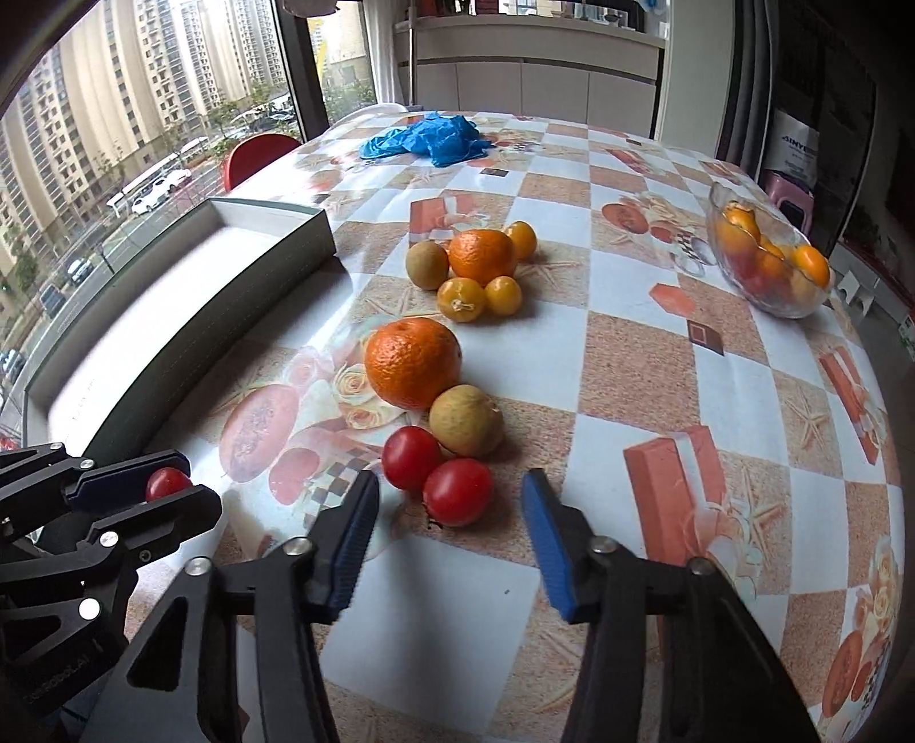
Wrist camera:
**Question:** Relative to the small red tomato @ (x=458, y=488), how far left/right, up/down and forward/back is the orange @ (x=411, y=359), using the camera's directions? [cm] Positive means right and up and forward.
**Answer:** -1.7, 4.2, 1.9

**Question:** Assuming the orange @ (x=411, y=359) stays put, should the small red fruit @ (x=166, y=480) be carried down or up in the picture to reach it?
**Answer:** up

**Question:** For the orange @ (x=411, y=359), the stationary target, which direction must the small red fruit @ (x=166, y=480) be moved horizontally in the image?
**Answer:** right

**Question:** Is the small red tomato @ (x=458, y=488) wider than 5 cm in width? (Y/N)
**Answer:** N.

